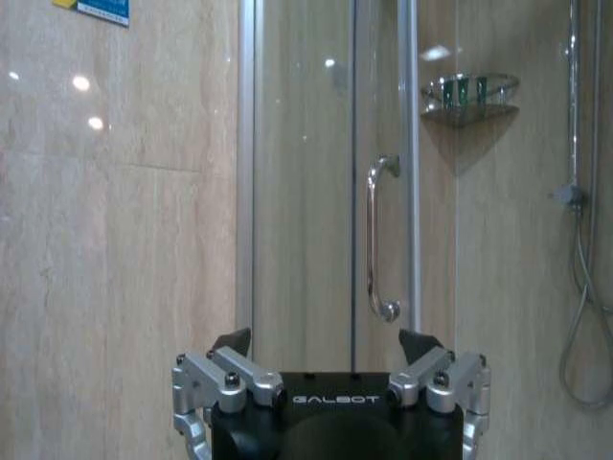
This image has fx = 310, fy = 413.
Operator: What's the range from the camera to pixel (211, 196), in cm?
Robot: 70.2
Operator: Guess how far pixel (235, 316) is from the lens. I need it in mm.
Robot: 728
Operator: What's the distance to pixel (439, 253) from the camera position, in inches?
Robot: 44.1
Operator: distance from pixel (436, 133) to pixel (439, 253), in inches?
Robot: 12.5
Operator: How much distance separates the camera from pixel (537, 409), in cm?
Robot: 93.6
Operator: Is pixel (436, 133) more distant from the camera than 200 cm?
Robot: no
